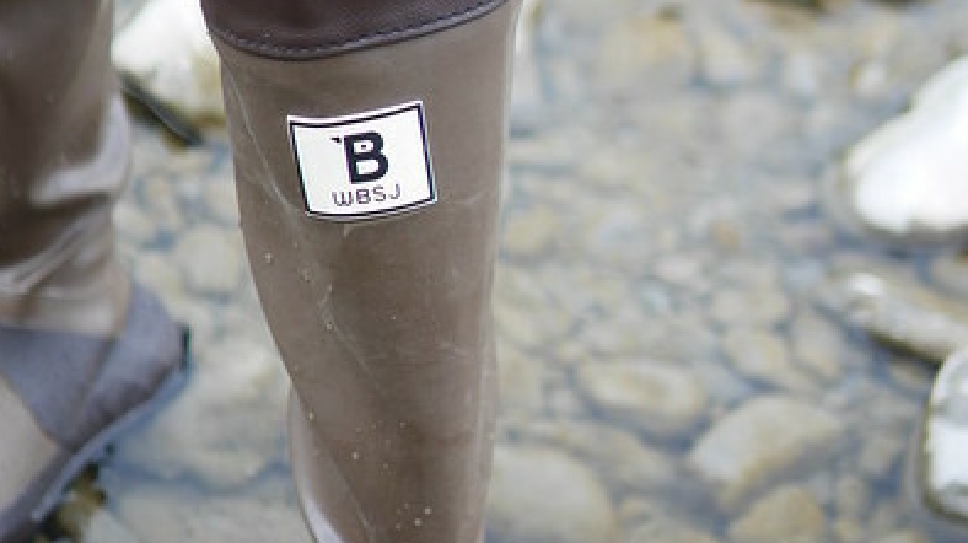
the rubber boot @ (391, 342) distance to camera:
105.3 centimetres
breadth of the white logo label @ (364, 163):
5.3 centimetres
